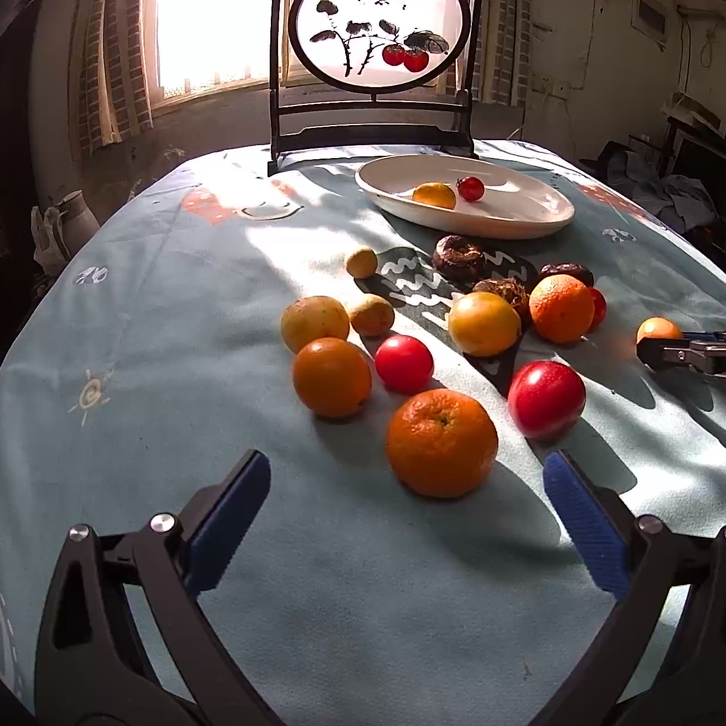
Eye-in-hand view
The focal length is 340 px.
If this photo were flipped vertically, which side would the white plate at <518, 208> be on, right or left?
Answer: right
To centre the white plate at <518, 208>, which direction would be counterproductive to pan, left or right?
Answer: left
